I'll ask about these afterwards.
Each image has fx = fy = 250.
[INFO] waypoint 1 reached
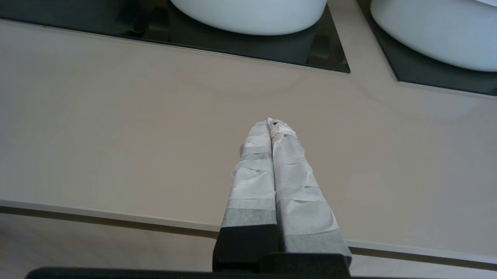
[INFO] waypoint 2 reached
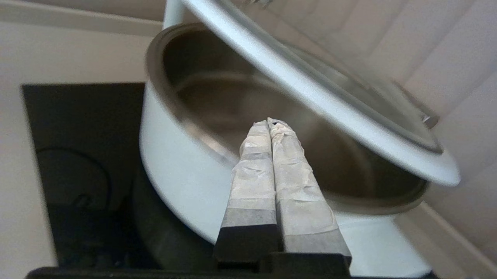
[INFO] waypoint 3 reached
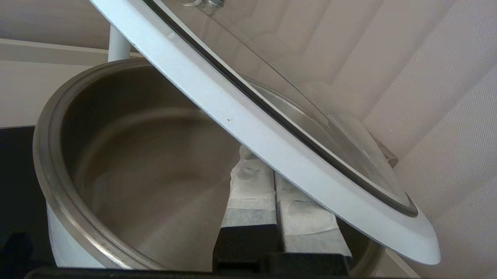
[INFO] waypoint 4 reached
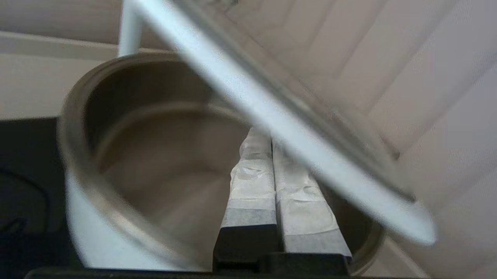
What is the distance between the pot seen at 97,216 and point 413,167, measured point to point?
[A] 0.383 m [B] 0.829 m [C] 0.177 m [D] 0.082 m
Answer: A
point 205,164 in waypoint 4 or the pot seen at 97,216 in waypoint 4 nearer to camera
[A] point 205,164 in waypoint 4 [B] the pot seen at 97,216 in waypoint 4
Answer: B
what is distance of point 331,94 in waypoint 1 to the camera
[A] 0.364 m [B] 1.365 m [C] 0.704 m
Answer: A
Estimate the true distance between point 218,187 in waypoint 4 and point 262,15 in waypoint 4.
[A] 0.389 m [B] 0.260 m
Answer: A
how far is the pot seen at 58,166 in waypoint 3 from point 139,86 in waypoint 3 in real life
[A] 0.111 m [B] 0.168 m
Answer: B
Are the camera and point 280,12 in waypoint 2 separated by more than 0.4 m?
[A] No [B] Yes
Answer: B
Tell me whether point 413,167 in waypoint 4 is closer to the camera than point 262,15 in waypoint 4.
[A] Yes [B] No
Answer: A
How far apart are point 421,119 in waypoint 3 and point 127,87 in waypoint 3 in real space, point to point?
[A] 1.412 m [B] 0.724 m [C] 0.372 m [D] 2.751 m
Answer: C
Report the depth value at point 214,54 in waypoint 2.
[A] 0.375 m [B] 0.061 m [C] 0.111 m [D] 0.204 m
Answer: A
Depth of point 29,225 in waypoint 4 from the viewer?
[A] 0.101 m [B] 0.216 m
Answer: B
